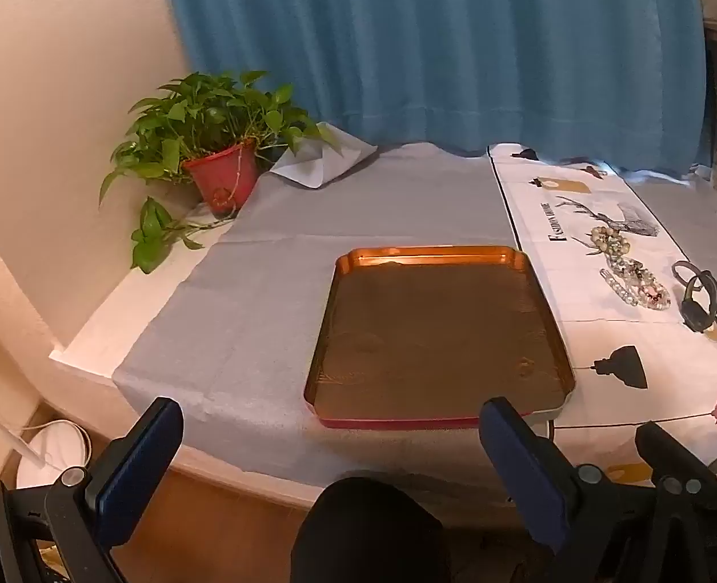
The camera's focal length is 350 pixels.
I'm trying to tell which is farther from the camera, the spot at pixel (85, 314) or the spot at pixel (203, 378). Answer in JSON.
Answer: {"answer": "spot at pixel (85, 314)"}
Depth ordering question: the spot at pixel (433, 242) in front of the spot at pixel (470, 276) relative to the camera? Answer in JSON.
Answer: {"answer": false}
What depth does the camera see the spot at pixel (339, 495) at? (in centimeters) Answer in JSON.
Answer: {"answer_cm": 27.1}
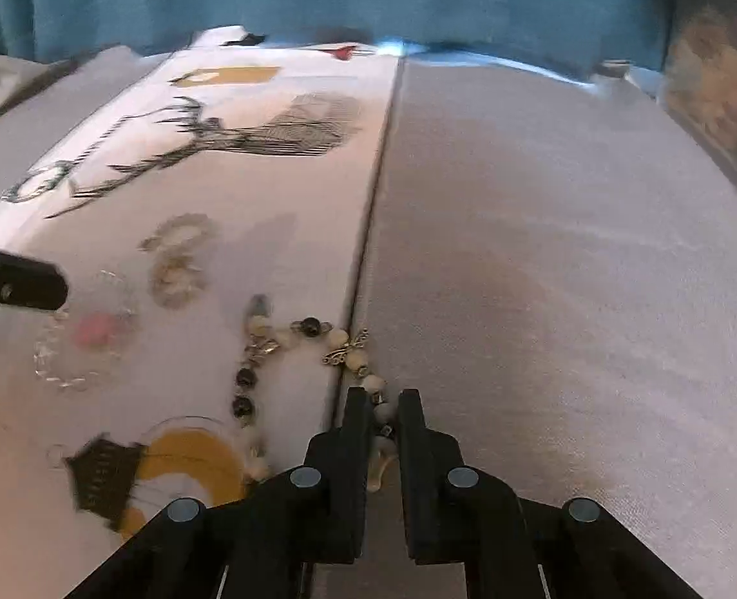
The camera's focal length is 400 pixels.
I'm trying to tell which is farther from the camera, the spot at pixel (301, 160) or the spot at pixel (447, 250). Answer in JSON.
Answer: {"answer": "spot at pixel (301, 160)"}
Depth ordering question: the spot at pixel (293, 328) in front of the spot at pixel (90, 141) relative to the camera? Answer in JSON.
Answer: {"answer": true}
What depth does the camera see the spot at pixel (345, 132) at? (in centimeters) Answer in JSON.
Answer: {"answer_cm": 26.2}
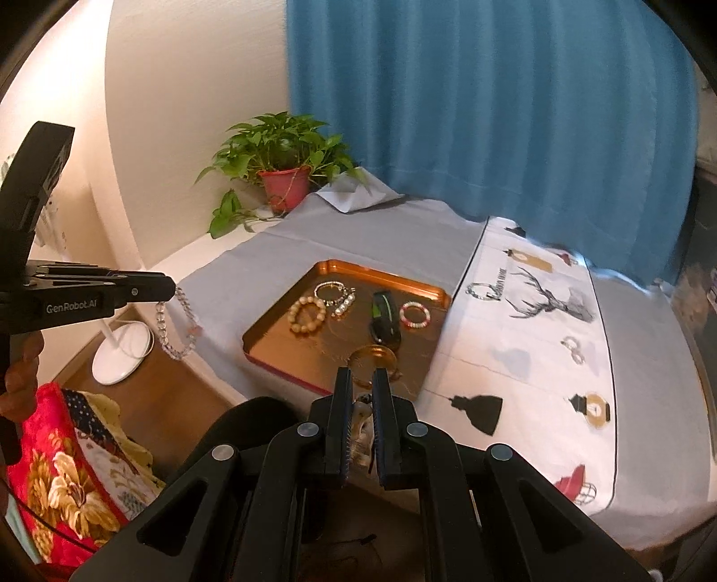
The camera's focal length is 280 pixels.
I'm trying to tell which is farther from the camera, the spot at pixel (320, 173) or the spot at pixel (531, 270). Answer in JSON.
Answer: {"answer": "spot at pixel (320, 173)"}
Depth ordering question: the spot at pixel (123, 337) in front of the spot at pixel (285, 524) relative to the camera? Answer in JSON.
Answer: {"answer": false}
What depth does the camera see the spot at pixel (499, 177) at? (in centimeters) Answer in JSON.
Answer: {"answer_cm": 63.5}
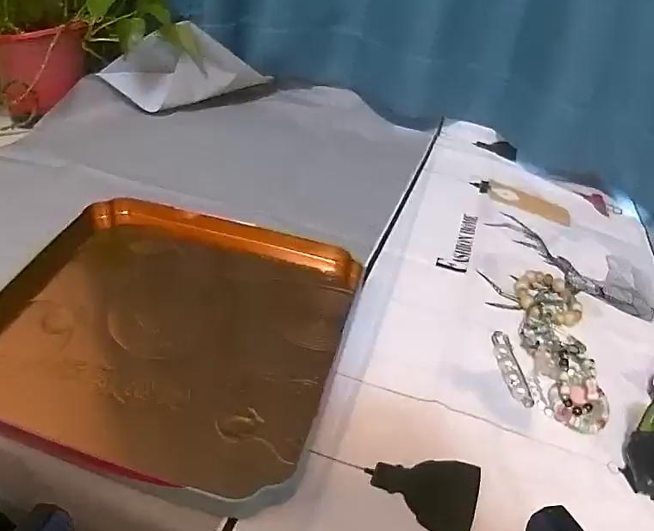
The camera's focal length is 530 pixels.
I'm trying to tell which is farther from the camera, the spot at pixel (355, 278) or the spot at pixel (441, 185). Answer in JSON.
Answer: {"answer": "spot at pixel (441, 185)"}
Depth ordering question: the spot at pixel (128, 317) in front of the spot at pixel (565, 241) relative to the camera? Answer in JSON.
Answer: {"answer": true}
What depth does the camera see the spot at pixel (193, 122) at? (in centimeters) Answer in JSON.
Answer: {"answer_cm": 69.2}
